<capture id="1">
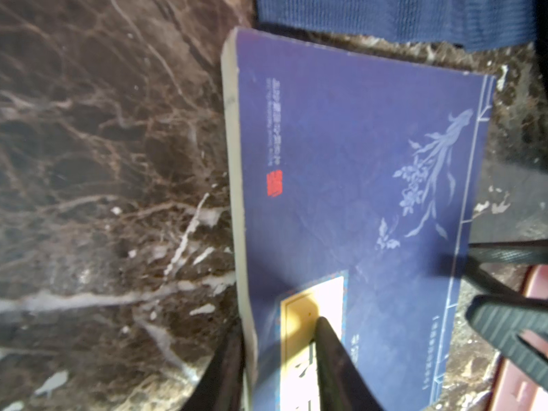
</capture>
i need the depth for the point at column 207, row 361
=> The point at column 207, row 361 sits about 3.8 in away.
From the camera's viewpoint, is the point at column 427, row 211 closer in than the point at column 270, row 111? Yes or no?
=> No
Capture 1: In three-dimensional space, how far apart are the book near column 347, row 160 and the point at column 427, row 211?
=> Estimated: 2.2 in.
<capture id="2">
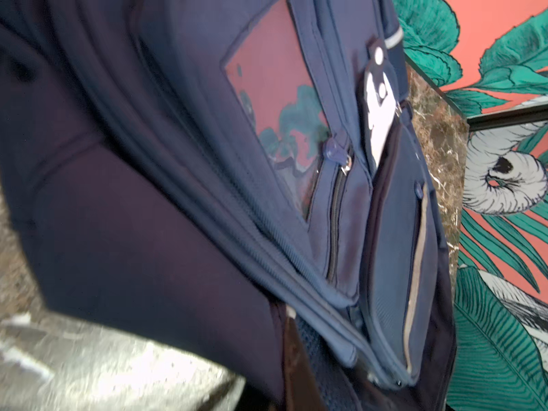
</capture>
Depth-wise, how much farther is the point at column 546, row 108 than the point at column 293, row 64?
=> Approximately 15.1 in.
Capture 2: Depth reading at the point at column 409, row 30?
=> Estimated at 14.8 in.
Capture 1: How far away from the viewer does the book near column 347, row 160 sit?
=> That's 3.4 in.
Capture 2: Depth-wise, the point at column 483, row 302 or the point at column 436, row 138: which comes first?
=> Going with the point at column 436, row 138.
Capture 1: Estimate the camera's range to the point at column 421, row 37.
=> It's 3.7 in away.
